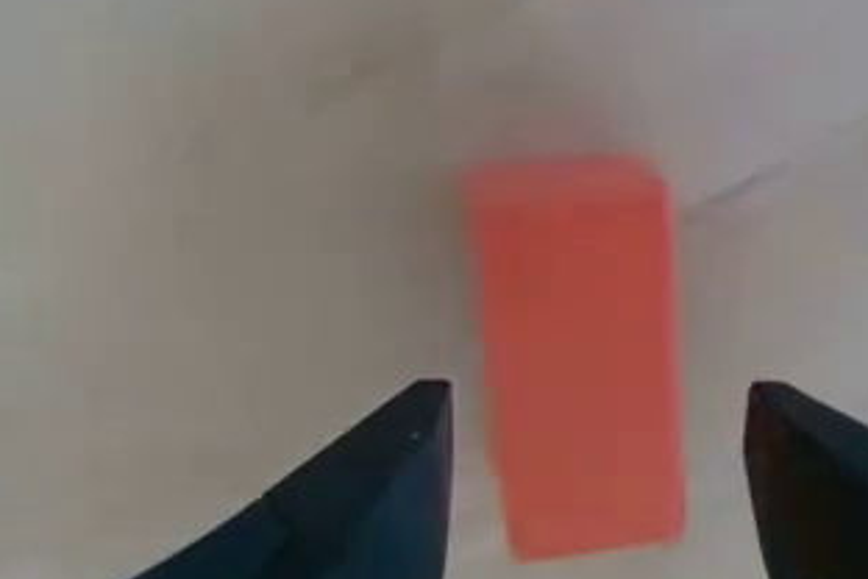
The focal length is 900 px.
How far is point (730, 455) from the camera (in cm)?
18.0
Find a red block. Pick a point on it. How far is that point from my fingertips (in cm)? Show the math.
Where the fingertips would meet: at (611, 413), depth ≈ 10.9 cm
Red block: at (577, 349), depth ≈ 13.4 cm
Ahead = object depth − fingertip depth = 13.4 − 10.9 = 2.5 cm
Right of the fingertips ≈ -0.3 cm
Down from the fingertips ≈ -0.5 cm
Total distance = √(ahead² + right² + down²) = √(2.5² + (-0.3)² + (-0.5)²) = 2.6 cm
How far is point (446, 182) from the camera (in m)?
0.156
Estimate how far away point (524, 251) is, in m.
0.130
